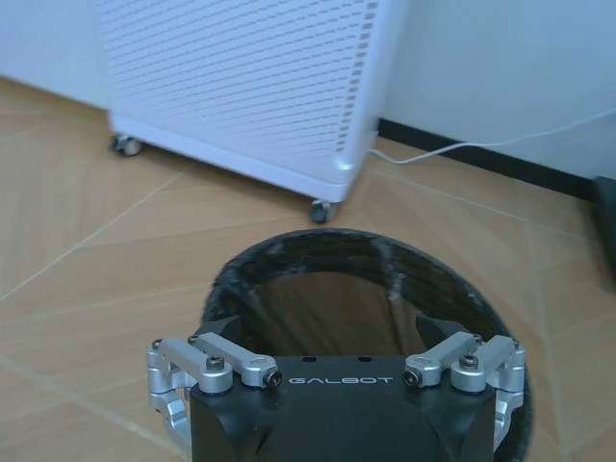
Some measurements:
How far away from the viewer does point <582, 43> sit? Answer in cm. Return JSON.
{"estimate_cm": 91}

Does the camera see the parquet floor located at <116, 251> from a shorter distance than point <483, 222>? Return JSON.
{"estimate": true}

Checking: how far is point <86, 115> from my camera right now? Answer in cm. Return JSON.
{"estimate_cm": 103}

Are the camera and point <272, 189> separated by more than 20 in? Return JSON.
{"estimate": true}

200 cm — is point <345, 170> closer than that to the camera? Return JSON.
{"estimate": true}

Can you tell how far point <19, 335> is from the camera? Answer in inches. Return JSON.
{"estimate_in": 20}

